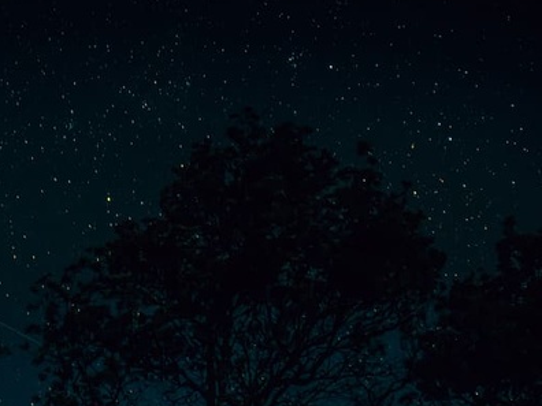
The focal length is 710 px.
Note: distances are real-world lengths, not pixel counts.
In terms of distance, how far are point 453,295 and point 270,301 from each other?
3.72m

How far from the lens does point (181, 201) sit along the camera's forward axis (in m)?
14.3

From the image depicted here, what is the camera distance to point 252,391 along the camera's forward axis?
46.6 ft

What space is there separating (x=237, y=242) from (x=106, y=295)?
9.85 ft

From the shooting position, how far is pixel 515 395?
14.6m

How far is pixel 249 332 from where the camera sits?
14377 millimetres

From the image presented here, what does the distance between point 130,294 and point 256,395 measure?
128 inches

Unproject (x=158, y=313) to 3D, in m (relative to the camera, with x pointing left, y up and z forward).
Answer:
(2.22, -2.19, 13.85)

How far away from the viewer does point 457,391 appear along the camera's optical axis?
14.7 m

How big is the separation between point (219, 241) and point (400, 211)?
3.48 metres

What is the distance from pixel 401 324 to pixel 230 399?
3871 mm

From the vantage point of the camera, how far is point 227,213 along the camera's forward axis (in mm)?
14095

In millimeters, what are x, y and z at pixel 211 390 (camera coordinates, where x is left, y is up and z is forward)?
(1207, -3828, 14329)

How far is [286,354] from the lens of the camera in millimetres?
14363

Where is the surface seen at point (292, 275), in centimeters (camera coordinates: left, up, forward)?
(-40, -142, 1393)

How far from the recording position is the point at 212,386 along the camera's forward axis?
14337 mm

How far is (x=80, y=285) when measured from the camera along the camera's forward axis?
571 inches

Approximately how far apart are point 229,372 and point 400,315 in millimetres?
3730
